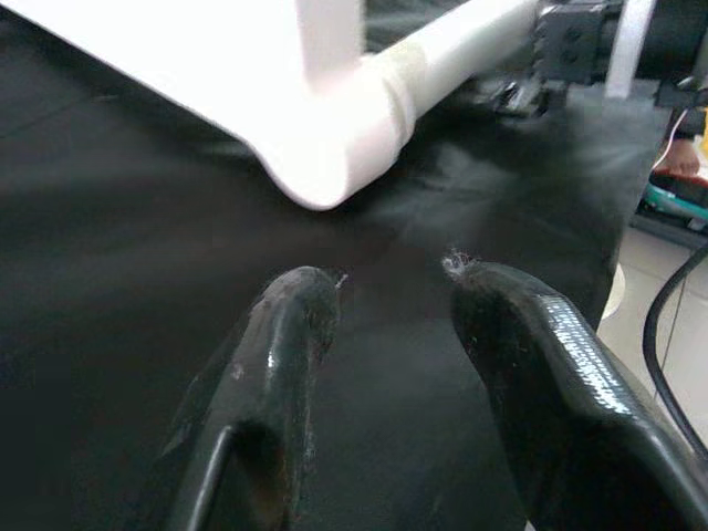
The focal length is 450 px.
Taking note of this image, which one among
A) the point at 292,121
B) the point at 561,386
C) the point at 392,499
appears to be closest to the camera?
the point at 561,386

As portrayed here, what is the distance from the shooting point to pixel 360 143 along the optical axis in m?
0.201

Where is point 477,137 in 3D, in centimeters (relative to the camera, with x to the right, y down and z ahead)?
(7.3, -7.7, 27.2)

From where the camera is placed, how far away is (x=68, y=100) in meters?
0.284

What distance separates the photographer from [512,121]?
0.284m

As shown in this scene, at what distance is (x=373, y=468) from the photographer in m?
0.141

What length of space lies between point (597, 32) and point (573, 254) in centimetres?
10.7

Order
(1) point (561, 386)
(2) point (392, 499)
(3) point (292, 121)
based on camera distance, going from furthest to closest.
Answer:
(3) point (292, 121) > (2) point (392, 499) > (1) point (561, 386)

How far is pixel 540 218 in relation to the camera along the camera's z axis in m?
0.228

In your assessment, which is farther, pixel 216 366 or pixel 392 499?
pixel 392 499

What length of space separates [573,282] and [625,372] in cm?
15.4

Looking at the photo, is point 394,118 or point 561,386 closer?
point 561,386

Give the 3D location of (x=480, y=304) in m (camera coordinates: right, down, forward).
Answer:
(0.023, 0.008, 0.085)

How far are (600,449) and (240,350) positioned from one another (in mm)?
50

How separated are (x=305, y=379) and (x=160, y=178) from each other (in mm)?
198

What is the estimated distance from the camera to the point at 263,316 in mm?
74

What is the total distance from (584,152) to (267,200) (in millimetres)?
188

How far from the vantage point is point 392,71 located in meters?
0.208

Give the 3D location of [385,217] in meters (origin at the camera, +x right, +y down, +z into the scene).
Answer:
(0.014, -0.023, 0.223)

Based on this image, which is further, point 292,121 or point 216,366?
point 292,121

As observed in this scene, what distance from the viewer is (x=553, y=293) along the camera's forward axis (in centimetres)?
7.4

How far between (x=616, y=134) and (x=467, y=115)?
9.3 centimetres

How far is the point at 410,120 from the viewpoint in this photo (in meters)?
0.221
